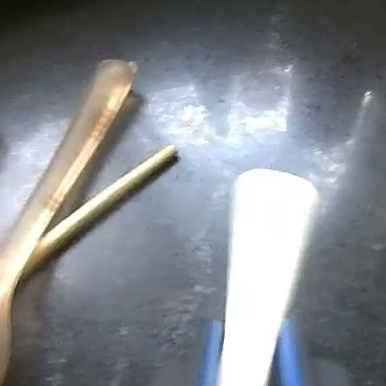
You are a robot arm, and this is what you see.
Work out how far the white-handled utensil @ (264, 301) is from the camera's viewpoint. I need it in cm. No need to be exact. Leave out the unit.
12
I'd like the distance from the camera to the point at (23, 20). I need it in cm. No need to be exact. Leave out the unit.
22
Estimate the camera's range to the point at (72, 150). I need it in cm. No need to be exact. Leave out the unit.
16
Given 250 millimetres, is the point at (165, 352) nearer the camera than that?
Yes.
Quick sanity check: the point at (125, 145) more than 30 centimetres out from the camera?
No.
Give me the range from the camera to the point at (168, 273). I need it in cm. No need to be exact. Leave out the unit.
14
